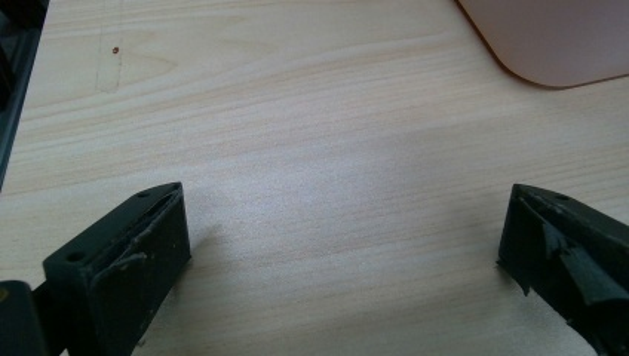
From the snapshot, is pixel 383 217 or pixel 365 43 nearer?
pixel 383 217

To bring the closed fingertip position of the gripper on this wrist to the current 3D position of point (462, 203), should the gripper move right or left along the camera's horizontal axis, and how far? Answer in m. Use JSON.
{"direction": "right", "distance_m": 0.038}

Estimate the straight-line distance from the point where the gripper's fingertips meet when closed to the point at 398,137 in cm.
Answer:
2.9

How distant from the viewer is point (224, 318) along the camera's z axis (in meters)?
0.09

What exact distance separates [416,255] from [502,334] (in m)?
0.03

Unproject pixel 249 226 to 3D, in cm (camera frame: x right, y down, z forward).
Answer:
(-2.0, 1.6, 10.2)

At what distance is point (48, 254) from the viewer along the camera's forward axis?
0.322 ft

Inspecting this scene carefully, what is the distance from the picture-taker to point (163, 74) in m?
0.13

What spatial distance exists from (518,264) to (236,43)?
0.13 m

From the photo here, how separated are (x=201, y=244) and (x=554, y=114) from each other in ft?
0.43

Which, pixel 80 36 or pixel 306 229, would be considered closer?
pixel 306 229

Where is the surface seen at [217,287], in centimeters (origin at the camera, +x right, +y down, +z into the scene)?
(-2.8, 3.2, 9.4)

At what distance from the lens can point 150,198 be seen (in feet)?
0.25

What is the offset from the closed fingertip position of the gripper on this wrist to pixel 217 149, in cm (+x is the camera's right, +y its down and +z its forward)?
(-4.5, -1.7, 0.2)

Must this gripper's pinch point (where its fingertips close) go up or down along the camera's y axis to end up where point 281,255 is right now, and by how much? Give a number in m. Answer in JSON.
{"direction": "down", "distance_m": 0.017}

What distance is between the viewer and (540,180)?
10.6 centimetres

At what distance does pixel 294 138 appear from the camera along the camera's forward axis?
0.12m

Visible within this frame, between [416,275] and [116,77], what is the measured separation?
0.443ft

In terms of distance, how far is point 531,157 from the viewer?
11.0 cm

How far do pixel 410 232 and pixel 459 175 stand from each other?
0.089 ft

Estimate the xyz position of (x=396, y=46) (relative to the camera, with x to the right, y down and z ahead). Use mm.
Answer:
(35, -54, 133)

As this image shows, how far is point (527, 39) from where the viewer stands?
0.13 m

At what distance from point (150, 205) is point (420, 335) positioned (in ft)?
0.25

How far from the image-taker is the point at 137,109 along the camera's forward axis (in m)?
0.12
